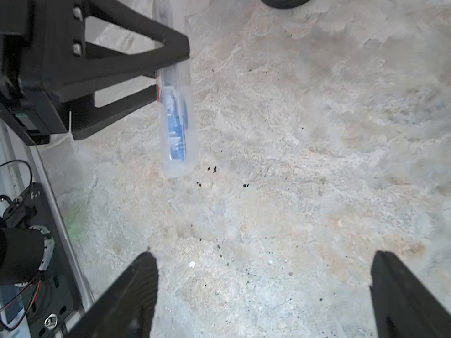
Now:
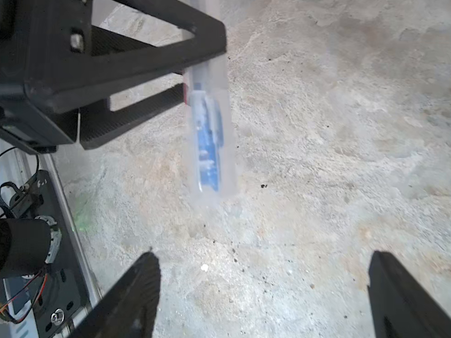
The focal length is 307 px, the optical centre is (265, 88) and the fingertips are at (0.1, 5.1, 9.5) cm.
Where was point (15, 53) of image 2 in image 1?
[35, 56]
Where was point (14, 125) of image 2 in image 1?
[26, 113]
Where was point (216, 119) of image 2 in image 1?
[182, 107]
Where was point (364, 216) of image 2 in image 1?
[336, 207]
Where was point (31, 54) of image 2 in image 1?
[46, 57]
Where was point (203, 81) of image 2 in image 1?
[172, 80]
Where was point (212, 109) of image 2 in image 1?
[179, 100]
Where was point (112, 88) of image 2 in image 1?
[101, 83]
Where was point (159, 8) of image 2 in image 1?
[137, 25]
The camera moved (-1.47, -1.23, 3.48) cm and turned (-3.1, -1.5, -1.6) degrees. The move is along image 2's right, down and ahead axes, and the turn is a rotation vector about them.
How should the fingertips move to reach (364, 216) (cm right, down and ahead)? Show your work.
Same point in image 1: (336, 207)
Lens distortion: small
With the camera's turn undone = (336, 207) rotated by (3.1, 1.5, 1.6) degrees = (340, 191)
Shift in y = 191 - 216 = -25 px
Pixels from centre = 191 - 88 = 103 px
Depth = (focal length × move down - pixels from centre × move ahead) / shift = (307 × (-1.23) - 103 × 3.48) / (-25) = (-377.61 - 358.44) / (-25) = -736.05 / (-25) = 29.4 cm
Right of the camera ≈ 9.5 cm
Down from the camera ≈ 11.4 cm
Offset = (right, down, depth) - fingertips = (9.5, 11.4, 29.4) - (0.1, 5.1, 9.5) = (9.4, 6.3, 19.9) cm
Between the fingers? no
